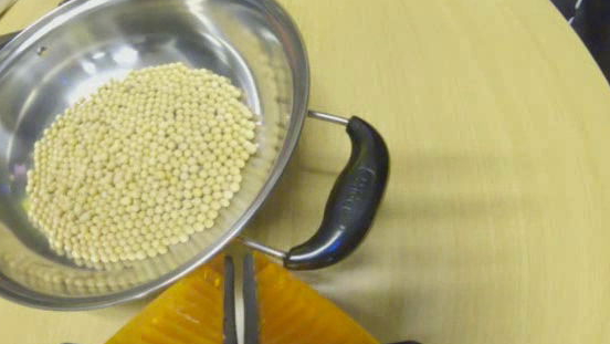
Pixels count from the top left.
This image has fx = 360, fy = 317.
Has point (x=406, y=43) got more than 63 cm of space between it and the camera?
Nope.
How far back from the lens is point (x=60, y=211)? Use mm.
Maybe 203 mm.
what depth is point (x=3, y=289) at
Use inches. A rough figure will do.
It's roughly 5 in from the lens.
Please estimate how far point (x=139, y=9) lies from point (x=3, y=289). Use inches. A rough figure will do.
They're about 10 in apart.
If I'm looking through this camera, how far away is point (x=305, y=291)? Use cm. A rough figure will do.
Maybe 12 cm.
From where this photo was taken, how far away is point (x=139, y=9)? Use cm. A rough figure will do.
It's roughly 24 cm from the lens.
